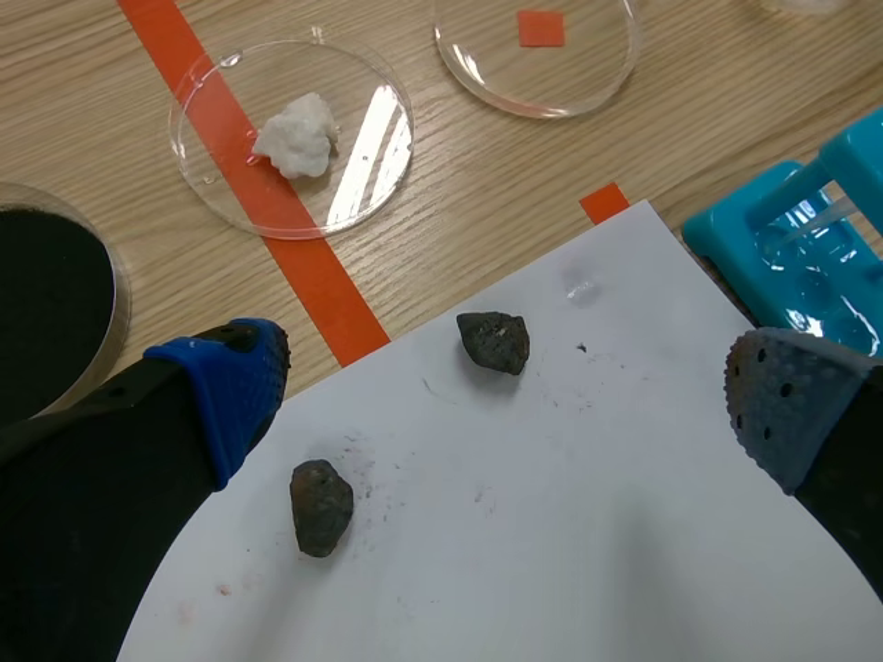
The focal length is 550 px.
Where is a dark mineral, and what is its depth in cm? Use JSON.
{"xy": [320, 493], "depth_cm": 15.9}
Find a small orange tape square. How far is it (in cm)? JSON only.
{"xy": [541, 28], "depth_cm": 24.1}
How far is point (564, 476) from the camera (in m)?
0.19
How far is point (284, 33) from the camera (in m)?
0.23
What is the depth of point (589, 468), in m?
0.19
